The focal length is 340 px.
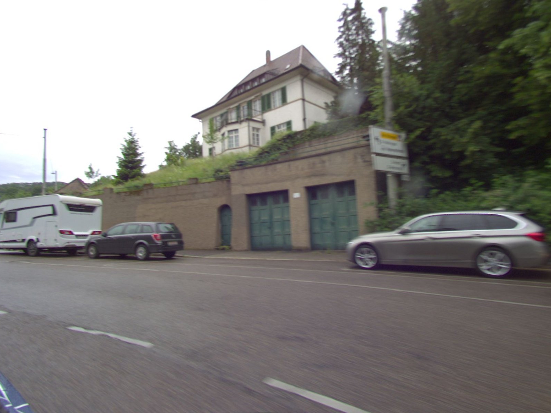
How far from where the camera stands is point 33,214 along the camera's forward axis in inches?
606

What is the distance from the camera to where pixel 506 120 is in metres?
14.0

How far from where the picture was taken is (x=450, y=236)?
7.84m

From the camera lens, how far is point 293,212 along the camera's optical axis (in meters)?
15.5

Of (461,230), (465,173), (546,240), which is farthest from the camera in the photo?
(465,173)

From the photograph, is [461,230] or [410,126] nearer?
[461,230]

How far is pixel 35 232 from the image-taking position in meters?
15.3

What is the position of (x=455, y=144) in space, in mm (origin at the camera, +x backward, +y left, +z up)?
(-12921, -6669, 2236)

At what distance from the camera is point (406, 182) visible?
13.7 m

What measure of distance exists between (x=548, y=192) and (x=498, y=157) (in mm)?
2493

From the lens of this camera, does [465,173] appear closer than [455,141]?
No

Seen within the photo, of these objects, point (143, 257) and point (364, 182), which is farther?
point (364, 182)

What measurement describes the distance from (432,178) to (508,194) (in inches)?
129

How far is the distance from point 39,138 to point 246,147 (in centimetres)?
2136

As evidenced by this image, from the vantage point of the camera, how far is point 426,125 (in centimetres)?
1378

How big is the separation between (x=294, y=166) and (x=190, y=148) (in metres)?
29.3

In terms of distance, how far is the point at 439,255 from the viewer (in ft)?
26.1

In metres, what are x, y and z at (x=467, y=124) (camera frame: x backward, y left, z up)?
(-12.94, -7.09, 2.94)

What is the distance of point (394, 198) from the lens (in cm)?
1297

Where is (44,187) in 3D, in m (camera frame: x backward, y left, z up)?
(-33.49, 22.97, 1.86)

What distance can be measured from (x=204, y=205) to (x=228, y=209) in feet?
4.44

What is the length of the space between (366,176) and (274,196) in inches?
181

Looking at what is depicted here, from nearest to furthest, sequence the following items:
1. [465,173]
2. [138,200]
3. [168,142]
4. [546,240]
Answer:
[546,240], [465,173], [138,200], [168,142]
